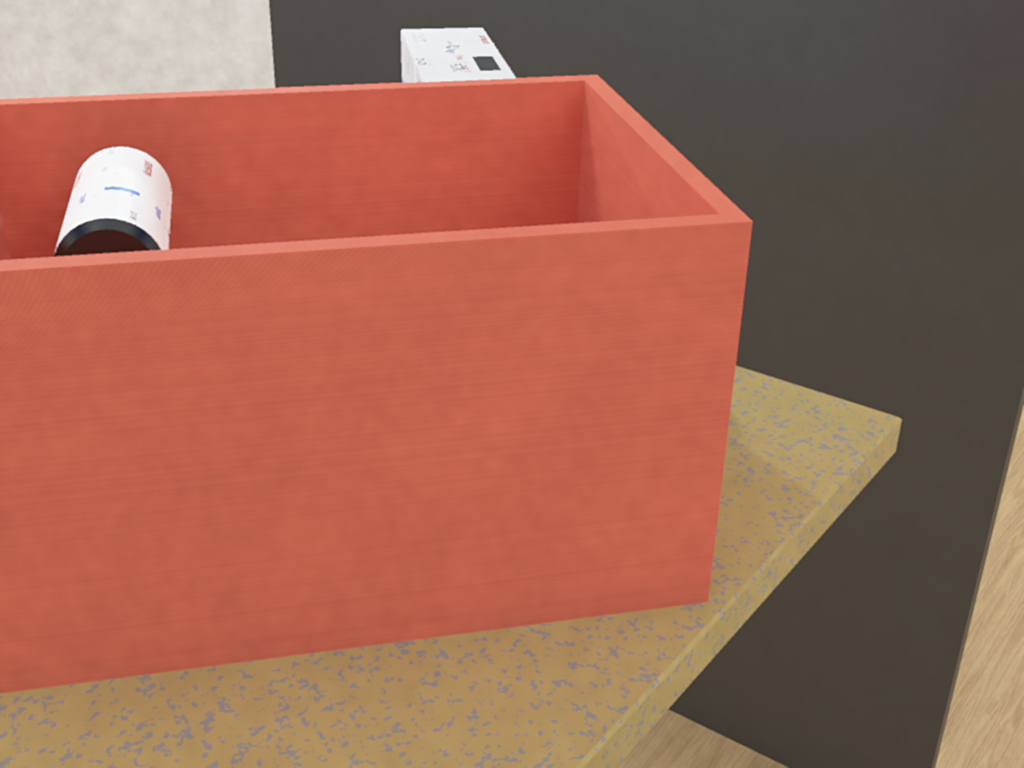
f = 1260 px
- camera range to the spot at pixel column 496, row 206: 81.7 cm
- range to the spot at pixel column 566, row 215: 83.1 cm
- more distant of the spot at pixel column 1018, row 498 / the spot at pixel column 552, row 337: the spot at pixel column 1018, row 498
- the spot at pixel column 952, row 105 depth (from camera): 110.1 cm
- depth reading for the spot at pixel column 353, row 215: 79.9 cm
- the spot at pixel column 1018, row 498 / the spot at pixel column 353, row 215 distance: 157.3 cm
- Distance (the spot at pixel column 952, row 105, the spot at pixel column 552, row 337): 66.9 cm
